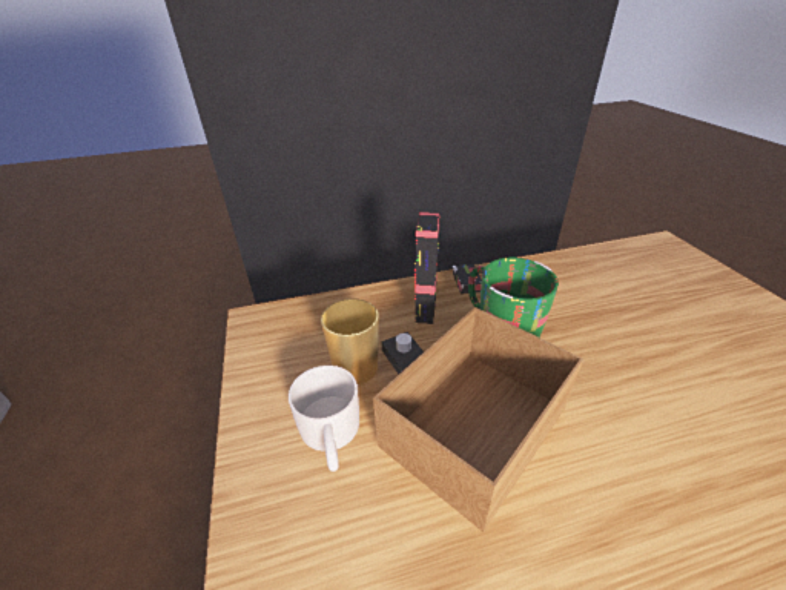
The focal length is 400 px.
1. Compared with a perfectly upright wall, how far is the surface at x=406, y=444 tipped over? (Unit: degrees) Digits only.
0
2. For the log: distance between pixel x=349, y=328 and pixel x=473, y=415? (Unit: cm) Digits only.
19.3
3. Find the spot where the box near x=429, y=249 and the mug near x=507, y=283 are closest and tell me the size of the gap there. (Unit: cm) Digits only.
4.7
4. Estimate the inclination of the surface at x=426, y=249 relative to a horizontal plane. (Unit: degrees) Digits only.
90
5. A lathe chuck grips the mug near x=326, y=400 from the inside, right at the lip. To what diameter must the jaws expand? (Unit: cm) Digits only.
7.0
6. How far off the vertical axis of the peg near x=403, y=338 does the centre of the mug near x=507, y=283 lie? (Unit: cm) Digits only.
15.0
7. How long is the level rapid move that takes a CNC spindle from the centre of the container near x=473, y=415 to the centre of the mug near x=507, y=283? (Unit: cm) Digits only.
15.5
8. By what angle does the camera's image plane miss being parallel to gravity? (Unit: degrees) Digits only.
38
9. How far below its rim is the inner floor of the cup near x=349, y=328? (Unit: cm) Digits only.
8.5
